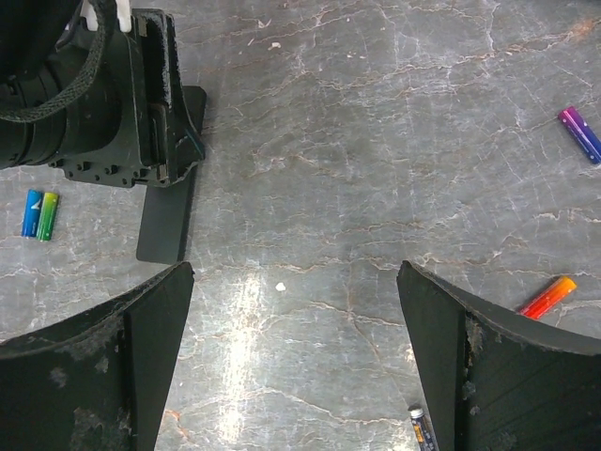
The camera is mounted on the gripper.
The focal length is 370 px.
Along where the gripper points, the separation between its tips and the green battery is 15cm.
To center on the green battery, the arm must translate left.
